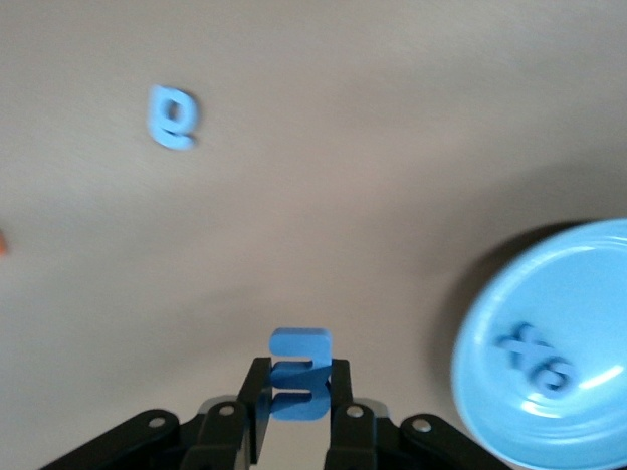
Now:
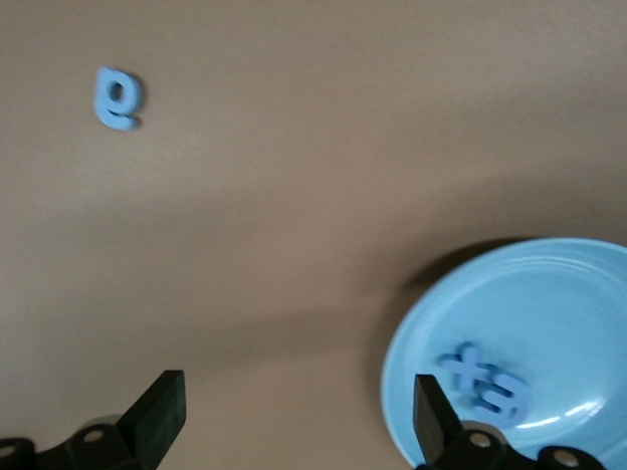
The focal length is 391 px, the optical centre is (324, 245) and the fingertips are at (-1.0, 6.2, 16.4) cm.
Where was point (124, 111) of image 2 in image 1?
[181, 130]
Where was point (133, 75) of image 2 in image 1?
[188, 93]
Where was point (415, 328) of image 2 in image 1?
[479, 314]
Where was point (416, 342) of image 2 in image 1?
[479, 327]
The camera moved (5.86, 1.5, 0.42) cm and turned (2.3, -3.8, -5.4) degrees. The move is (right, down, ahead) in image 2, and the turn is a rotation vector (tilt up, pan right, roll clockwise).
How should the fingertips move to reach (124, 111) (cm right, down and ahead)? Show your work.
In image 1: (181, 130)
Lens distortion: small
Corrected for the turn = (181, 130) rotated by (-2.3, 3.8, 5.4) degrees = (221, 138)
Parallax in x = 221 - 124 = 97 px
Pixels from centre = 221 - 324 = -103 px
Depth = (focal length × move right - pixels from centre × move ahead) / parallax = (391 × 5.86 - (-103) × 0.42) / 97 = (2291.26 - (-43.26)) / 97 = 2334.52 / 97 = 24.1 cm
Right of the camera = (x - centre x) × depth / focal length = (124 - 324) × 24.1 / 391 = -12.3 cm
Down from the camera = (y - centre y) × depth / focal length = (111 - 245) × 24.1 / 391 = -8.3 cm
Offset = (right, down, depth) - fingertips = (-12.3, -8.3, 24.1) - (-1.0, 6.2, 16.4) = (-11.3, -14.5, 7.7) cm
Between the fingers? no
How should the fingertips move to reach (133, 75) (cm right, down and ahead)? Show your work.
In image 1: (188, 93)
Lens distortion: small
Corrected for the turn = (188, 93) rotated by (-2.3, 3.8, 5.4) degrees = (232, 103)
Parallax in x = 232 - 133 = 99 px
Pixels from centre = 232 - 324 = -92 px
Depth = (focal length × move right - pixels from centre × move ahead) / parallax = (391 × 5.86 - (-92) × 0.42) / 99 = (2291.26 - (-38.64)) / 99 = 2329.9 / 99 = 23.5 cm
Right of the camera ≈ -11.7 cm
Down from the camera ≈ -10.3 cm
Offset = (right, down, depth) - fingertips = (-11.7, -10.3, 23.5) - (-1.0, 6.2, 16.4) = (-10.7, -16.5, 7.1) cm
Between the fingers? no
